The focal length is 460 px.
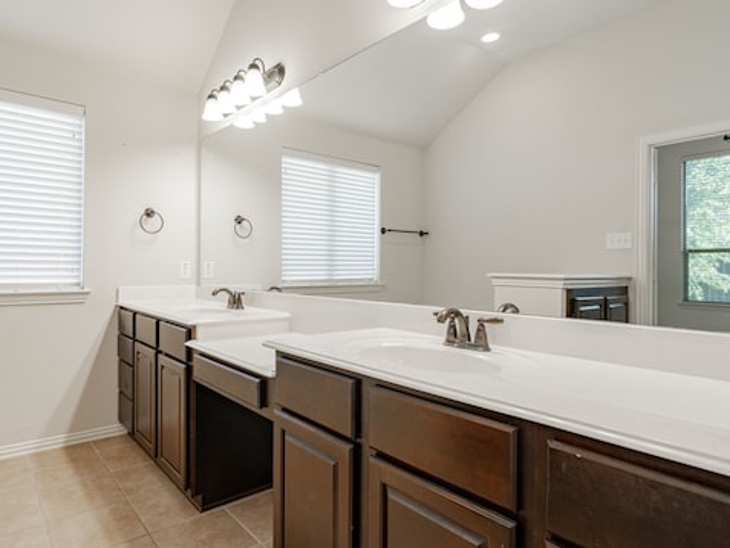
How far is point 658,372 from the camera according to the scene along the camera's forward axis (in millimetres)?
1154

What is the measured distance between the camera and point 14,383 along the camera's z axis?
2.42 metres

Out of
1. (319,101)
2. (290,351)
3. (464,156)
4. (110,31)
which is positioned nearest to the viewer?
(290,351)

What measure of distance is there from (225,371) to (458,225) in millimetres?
981

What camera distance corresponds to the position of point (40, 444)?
2.52 metres

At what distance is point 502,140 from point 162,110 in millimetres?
2398

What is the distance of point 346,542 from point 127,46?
2913 mm

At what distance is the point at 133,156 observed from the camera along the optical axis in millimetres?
2803

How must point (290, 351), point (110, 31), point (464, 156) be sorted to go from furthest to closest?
1. point (110, 31)
2. point (464, 156)
3. point (290, 351)

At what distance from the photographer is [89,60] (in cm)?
260

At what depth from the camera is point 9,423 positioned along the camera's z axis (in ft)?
7.93

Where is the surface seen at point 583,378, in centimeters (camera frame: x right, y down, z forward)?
(48, 23, 107)

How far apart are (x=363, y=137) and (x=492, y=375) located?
1.21 metres

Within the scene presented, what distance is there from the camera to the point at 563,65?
4.38ft

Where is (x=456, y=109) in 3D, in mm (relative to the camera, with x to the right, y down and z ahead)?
(307, -565, 1598)

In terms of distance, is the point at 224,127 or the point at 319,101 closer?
the point at 319,101

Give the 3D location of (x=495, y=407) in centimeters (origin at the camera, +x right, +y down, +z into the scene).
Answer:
(23, 24, 85)

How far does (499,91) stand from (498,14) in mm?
239

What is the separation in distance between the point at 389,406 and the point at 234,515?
1.35 meters

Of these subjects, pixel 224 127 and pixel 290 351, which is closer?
pixel 290 351

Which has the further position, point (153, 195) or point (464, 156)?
point (153, 195)

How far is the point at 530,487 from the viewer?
823 millimetres

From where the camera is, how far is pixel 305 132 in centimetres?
221
